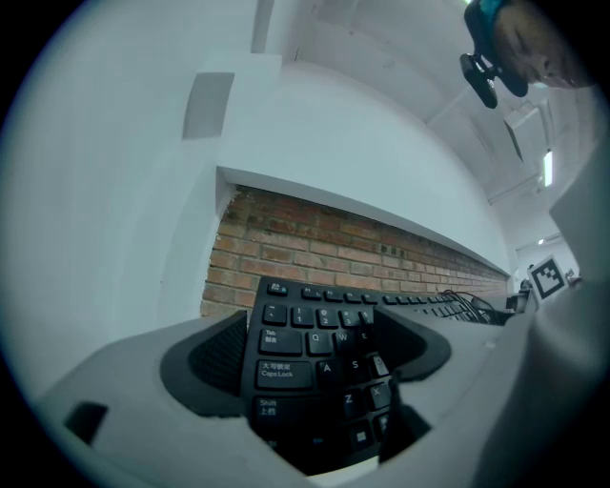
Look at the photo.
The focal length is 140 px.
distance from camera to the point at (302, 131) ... 18.5 inches
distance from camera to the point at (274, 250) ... 20.4 inches
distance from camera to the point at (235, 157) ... 15.7 inches
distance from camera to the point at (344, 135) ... 20.1 inches
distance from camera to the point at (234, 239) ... 19.3 inches
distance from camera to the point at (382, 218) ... 23.4 inches
